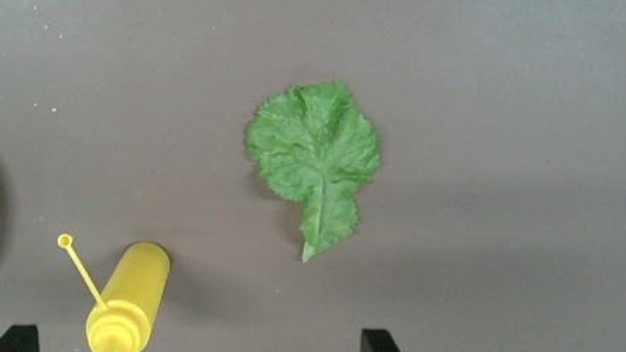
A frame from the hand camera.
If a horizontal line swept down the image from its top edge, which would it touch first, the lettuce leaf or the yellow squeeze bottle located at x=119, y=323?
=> the lettuce leaf
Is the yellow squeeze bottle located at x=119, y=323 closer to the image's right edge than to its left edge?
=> no
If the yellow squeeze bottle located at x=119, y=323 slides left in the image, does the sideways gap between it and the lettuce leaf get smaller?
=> no
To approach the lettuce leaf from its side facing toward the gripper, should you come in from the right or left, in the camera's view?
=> left
